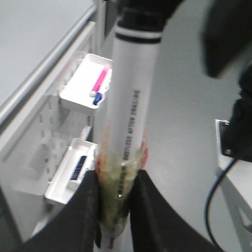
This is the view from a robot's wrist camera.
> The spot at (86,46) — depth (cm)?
Close to 65.0 centimetres.
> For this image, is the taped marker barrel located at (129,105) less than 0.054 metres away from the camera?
no
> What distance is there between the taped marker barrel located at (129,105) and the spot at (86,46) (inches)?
Looks like 24.0 inches.
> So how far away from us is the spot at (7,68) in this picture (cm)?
30.7 centimetres, roughly.
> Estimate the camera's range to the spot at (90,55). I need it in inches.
I'd say 26.9 inches.
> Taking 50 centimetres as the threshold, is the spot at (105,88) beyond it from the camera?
yes
